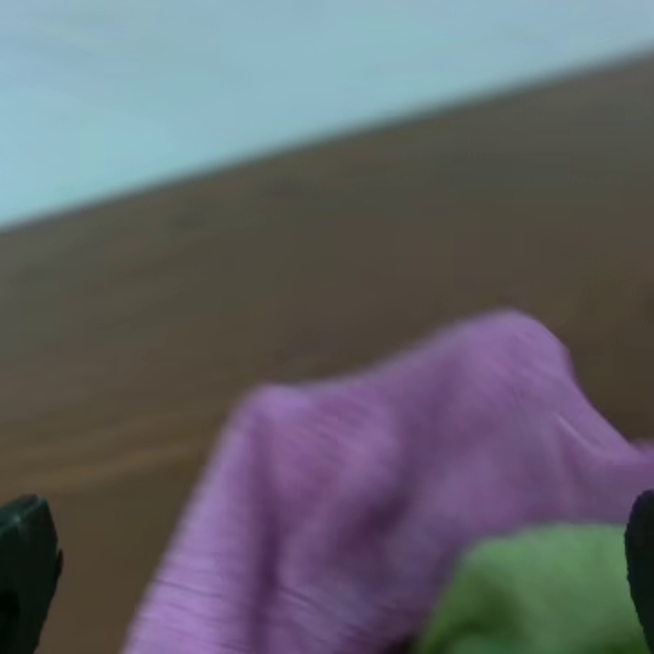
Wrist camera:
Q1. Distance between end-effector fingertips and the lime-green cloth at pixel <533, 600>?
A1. 12.6 centimetres

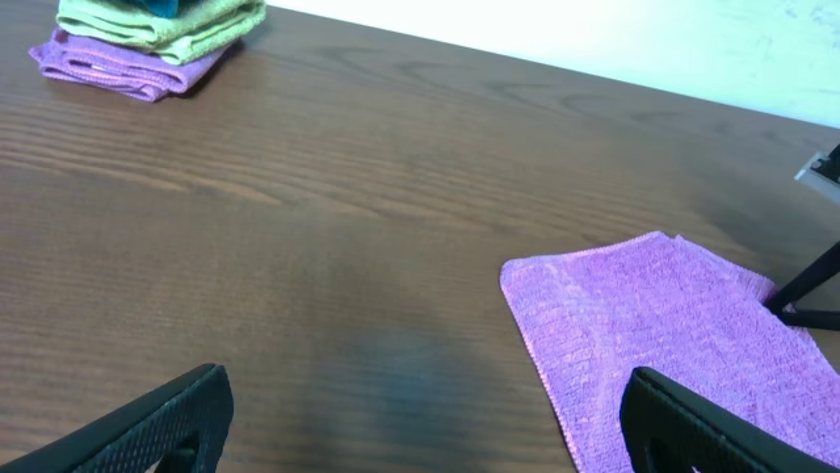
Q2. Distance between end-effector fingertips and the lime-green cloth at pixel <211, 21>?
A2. 41.8 centimetres

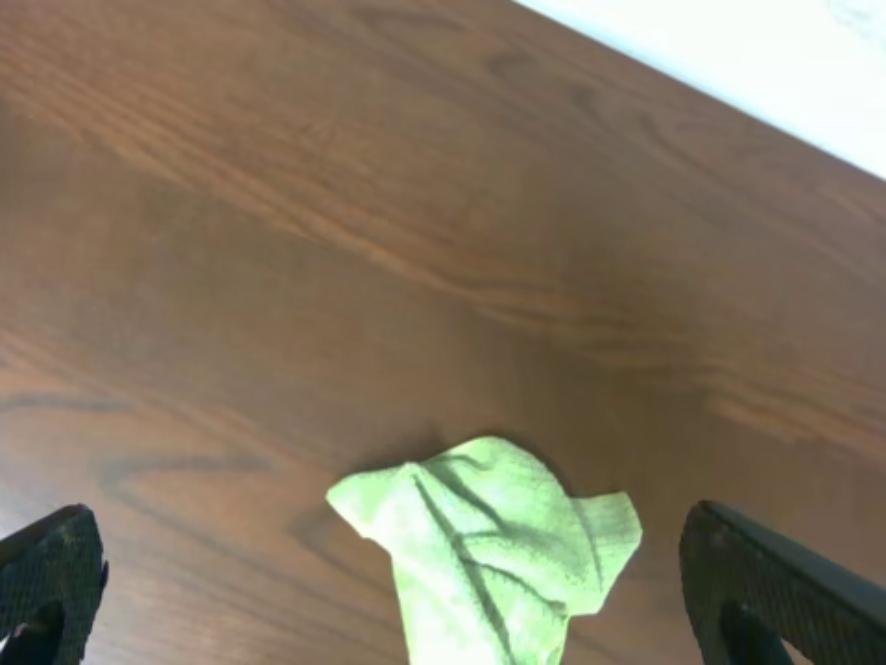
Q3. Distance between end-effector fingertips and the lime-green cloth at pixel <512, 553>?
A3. 34.2 centimetres

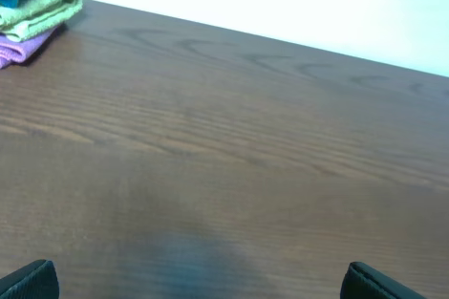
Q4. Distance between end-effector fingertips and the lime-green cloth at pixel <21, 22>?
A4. 38.7 centimetres

